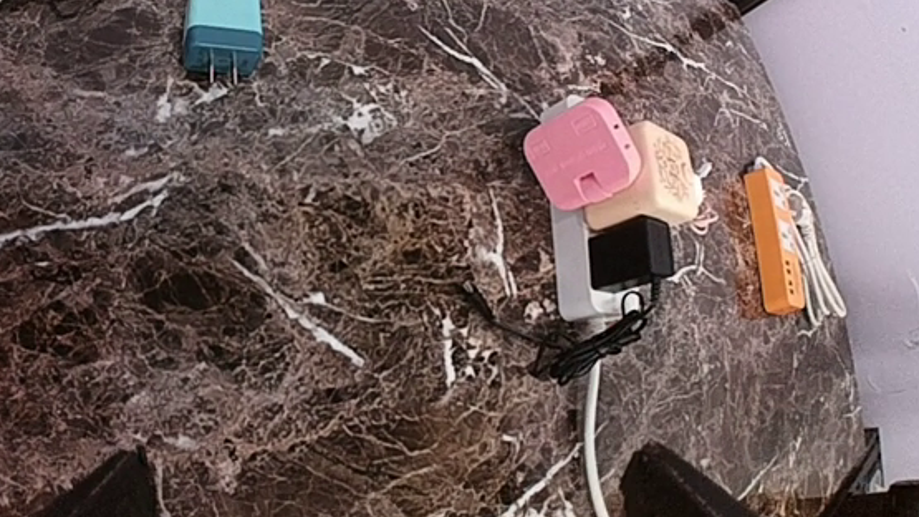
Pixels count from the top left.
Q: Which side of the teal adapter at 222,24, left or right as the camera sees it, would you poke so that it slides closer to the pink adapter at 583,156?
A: left
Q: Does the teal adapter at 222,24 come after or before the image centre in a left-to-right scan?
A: before
